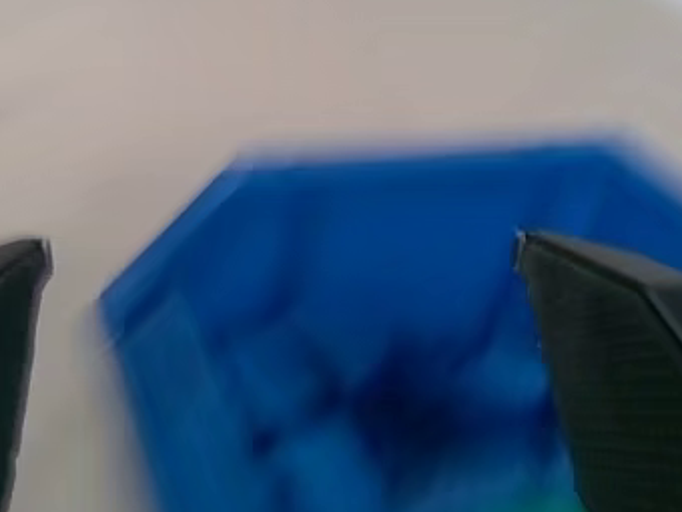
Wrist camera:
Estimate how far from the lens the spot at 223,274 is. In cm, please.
22.6 centimeters.

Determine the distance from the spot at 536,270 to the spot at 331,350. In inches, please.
5.6 inches.

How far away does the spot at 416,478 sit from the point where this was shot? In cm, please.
21.9 centimeters.

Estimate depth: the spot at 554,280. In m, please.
0.098 meters.

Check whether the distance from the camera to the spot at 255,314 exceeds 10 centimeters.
Yes.

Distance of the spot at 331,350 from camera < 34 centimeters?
Yes.

